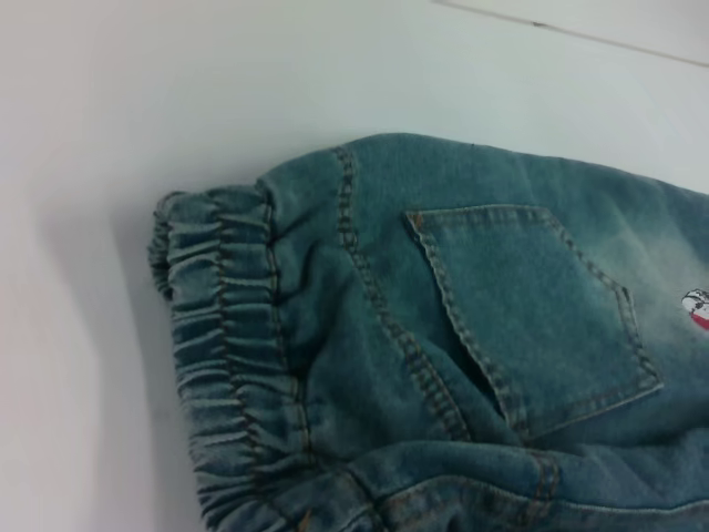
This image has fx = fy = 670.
Q1. Could you estimate how far the ruffled waist @ (223, 355) is from the camera? A rough figure will do. Tell me briefly.
A1. Estimated at 0.22 m.

Q2. Find the distance between the surface at (38, 244) and the camera. A rough figure will do. Tell me briefly.
A2. Roughly 0.22 m.

Q3. Distance of the surface at (296, 473) relative to the ruffled waist @ (223, 355)? A rough figure will do. Tell me briefly.
A3. Close to 0.05 m.

Q4. What is the distance between the camera and the surface at (242, 285)? A rough figure will do. Tell me briefly.
A4. I'd say 0.23 m.

Q5. Compute the depth of the surface at (31, 132) in camera coordinates. A rough figure will do. Tell me briefly.
A5. Maybe 0.24 m.

Q6. Measure how far the surface at (277, 294) and the surface at (31, 132) are from each other. A rough figure will do. Tell me briefly.
A6. Roughly 0.10 m.

Q7. I need the actual distance from the surface at (38, 244) to the surface at (242, 285), not the on-screen one. A rough figure will do. Tell me briefly.
A7. About 0.07 m, straight-line.

